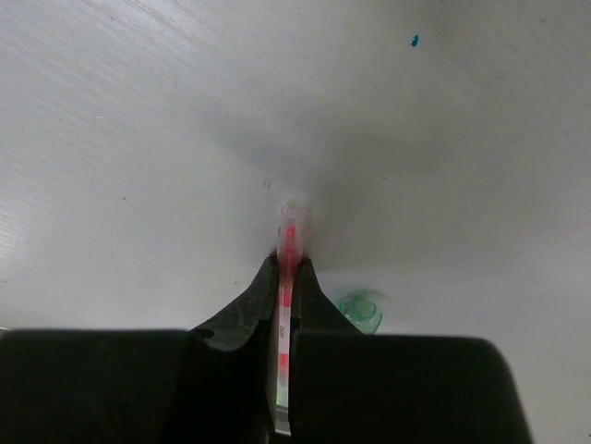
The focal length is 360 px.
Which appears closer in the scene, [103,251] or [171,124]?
[171,124]

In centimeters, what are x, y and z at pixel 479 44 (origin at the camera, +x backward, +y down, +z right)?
(-8.1, -3.9, 4.0)

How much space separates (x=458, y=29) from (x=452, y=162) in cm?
3.7

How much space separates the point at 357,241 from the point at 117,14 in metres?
0.098

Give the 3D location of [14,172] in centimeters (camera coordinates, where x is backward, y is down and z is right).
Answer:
(-11.7, -1.5, -9.5)

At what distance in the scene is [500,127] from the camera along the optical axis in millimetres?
96

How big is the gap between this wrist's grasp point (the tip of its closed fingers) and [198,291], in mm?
48

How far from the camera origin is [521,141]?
3.88 inches

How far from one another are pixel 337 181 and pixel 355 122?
0.021m

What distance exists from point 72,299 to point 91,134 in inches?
4.39

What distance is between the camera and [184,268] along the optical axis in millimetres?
152

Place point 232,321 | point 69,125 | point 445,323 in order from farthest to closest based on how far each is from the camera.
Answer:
1. point 445,323
2. point 69,125
3. point 232,321

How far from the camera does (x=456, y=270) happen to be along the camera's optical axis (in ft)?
0.468

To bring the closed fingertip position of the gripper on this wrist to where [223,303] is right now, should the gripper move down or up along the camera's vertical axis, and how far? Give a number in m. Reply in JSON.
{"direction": "down", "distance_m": 0.021}

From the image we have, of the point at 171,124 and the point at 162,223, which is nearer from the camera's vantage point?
the point at 171,124

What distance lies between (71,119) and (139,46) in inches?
1.33

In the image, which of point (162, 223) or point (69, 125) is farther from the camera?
point (162, 223)

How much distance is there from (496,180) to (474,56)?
1.62 inches

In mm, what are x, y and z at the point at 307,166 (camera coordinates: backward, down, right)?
(-109, -16, 1)

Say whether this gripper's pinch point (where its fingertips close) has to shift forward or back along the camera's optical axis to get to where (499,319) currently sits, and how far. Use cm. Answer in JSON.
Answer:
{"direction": "forward", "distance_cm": 2.0}

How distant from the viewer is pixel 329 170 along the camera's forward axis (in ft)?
0.360

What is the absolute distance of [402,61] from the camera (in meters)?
0.085

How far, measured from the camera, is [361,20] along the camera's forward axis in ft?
0.258

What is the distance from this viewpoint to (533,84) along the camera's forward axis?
8.7 centimetres

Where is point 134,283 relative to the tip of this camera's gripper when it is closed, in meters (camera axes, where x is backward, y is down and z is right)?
(-0.015, 0.010, -0.071)

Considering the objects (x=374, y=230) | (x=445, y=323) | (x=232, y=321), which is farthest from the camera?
(x=445, y=323)

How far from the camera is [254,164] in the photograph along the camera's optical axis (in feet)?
0.359
